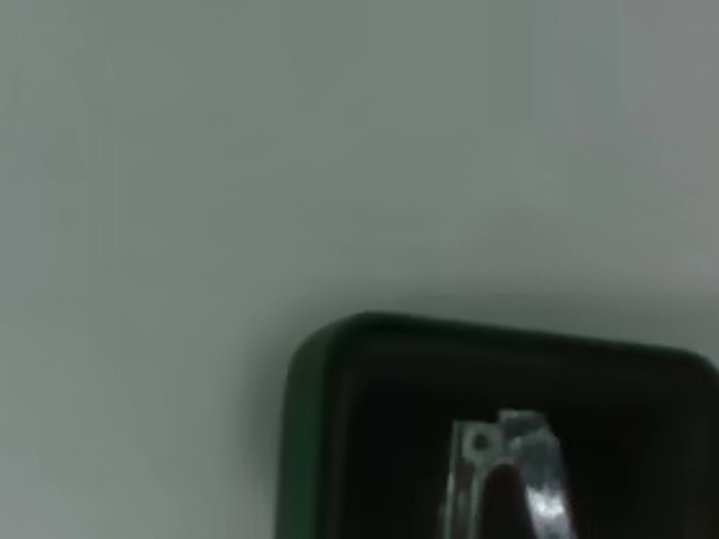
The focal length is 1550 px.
As far as I can tell, the spot at (x=378, y=263) is 252 millimeters from the camera.
The camera sees the spot at (x=224, y=383) at a depth of 238 millimeters.
From the viewpoint of this photo, the spot at (x=299, y=501) is 232 millimeters away.
The z-distance from the camera to the spot at (x=142, y=55) is 242 millimeters.
Along the camera's viewing axis, the spot at (x=460, y=512) is 237 millimeters out.
The distance from the spot at (x=142, y=55) to the spot at (x=378, y=263) is 50 millimeters.
The spot at (x=16, y=247) sits 229 millimeters from the camera.
